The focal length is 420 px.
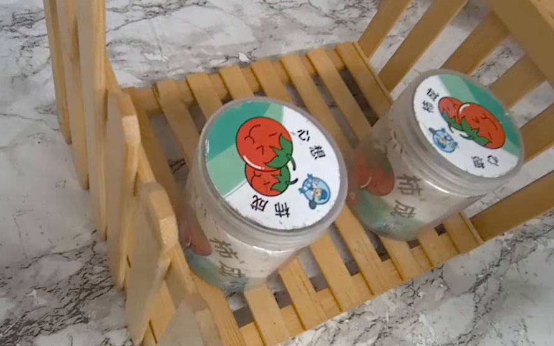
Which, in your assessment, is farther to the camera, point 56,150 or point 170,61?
point 170,61

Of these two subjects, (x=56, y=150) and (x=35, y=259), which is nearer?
(x=35, y=259)

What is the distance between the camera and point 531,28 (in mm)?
309

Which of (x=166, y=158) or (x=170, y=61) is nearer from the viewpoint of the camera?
(x=166, y=158)

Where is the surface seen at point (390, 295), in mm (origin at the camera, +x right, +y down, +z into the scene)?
(85, 92, 341)

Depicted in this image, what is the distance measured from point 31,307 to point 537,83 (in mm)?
358

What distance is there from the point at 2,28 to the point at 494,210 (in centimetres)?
42.0

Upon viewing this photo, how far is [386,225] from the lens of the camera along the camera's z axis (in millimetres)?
324

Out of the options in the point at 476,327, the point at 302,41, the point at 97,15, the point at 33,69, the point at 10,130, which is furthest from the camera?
the point at 302,41

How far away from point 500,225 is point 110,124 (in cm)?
31.9

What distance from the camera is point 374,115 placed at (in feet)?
1.39

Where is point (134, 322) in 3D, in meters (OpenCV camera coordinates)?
(-0.080, 0.079, 0.218)

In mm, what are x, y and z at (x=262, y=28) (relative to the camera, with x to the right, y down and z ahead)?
(-19, -133, 436)

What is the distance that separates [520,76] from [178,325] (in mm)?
294

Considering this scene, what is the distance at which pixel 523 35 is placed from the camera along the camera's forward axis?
0.31m

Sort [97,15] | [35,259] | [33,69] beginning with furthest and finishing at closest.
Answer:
[33,69], [35,259], [97,15]

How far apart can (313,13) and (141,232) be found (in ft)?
1.25

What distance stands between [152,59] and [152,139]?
3.58 inches

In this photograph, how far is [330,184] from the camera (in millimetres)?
229

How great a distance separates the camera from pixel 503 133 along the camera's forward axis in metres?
0.30

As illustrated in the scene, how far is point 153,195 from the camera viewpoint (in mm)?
125

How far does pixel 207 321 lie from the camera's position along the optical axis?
109 millimetres

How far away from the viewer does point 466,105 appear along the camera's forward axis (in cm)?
30.0
